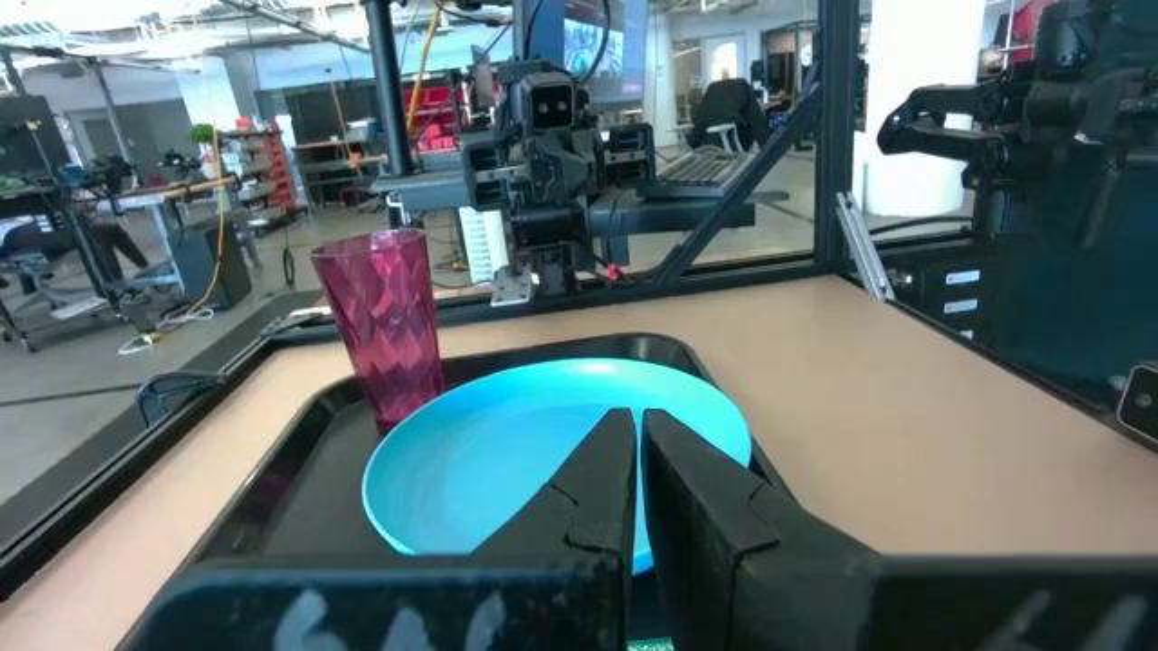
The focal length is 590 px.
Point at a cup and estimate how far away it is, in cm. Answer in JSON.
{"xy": [386, 326], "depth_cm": 47.3}
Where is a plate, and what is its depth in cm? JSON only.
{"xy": [543, 445], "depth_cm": 42.6}
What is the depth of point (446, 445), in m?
0.438
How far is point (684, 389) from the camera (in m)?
0.440
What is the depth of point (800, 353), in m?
0.578
